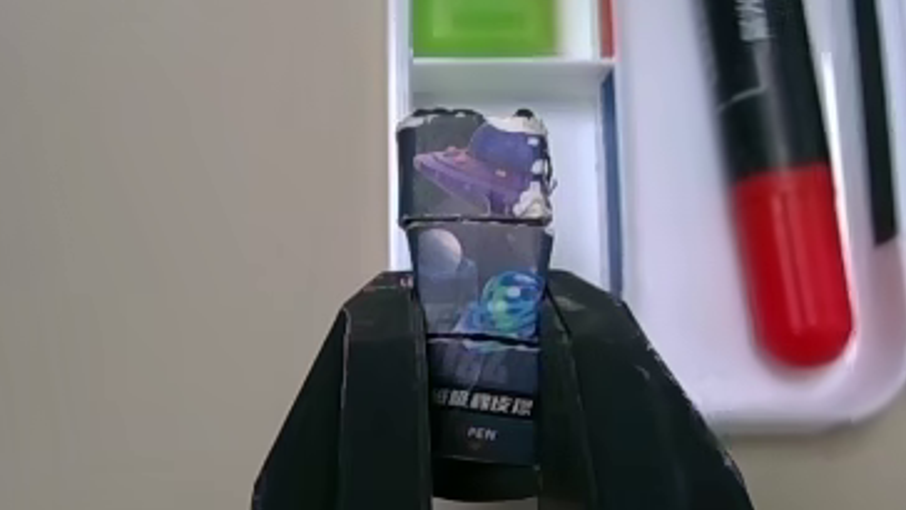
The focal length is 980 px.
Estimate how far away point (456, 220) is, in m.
0.118
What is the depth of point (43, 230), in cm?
17.6
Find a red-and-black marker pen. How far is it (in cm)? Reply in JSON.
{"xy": [770, 108], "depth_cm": 16.7}
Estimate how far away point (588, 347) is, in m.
0.103
